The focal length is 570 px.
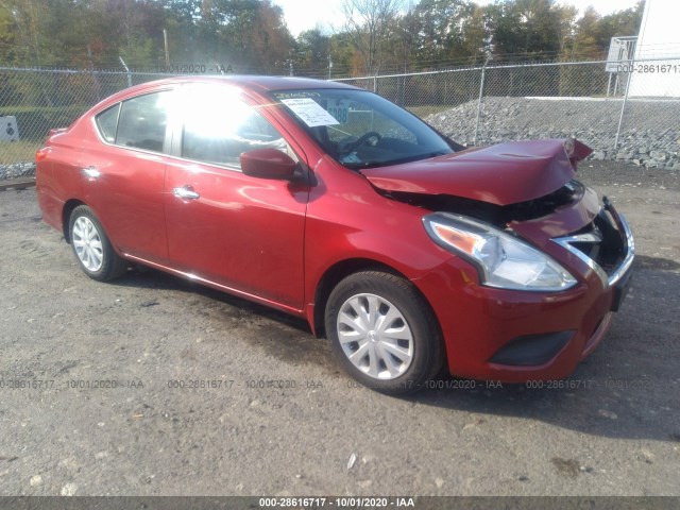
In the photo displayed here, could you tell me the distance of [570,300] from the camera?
2.65 metres

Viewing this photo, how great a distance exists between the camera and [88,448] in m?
2.70

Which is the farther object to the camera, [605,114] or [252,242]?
[605,114]

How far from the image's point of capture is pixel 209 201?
3.64 metres

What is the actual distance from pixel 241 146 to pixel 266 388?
153cm

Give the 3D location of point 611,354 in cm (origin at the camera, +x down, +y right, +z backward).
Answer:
(61, 167, -349)

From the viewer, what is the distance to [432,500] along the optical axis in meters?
2.34

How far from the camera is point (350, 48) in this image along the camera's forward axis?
3116cm

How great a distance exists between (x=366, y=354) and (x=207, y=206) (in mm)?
1428

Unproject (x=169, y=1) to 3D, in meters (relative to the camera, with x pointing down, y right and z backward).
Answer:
(-17.85, -12.01, -39.88)

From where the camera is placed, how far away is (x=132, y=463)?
2.59 meters

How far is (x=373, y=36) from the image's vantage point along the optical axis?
29766mm

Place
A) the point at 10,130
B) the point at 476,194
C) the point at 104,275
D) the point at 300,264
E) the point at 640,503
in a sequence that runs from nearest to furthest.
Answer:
the point at 640,503 < the point at 476,194 < the point at 300,264 < the point at 104,275 < the point at 10,130

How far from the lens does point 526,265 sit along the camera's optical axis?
2.67 m

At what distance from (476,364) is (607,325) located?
2.94 feet

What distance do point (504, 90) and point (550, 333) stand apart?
64.2 ft

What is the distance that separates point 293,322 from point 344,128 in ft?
4.62

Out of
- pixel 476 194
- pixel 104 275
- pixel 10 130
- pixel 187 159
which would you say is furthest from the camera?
pixel 10 130

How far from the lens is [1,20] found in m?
23.5

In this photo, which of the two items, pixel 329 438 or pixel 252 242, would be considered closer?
pixel 329 438

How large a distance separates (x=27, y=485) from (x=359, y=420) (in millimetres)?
1531

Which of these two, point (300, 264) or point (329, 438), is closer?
point (329, 438)

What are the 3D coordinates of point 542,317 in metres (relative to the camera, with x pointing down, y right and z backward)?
(0.29, 0.94, -2.63)
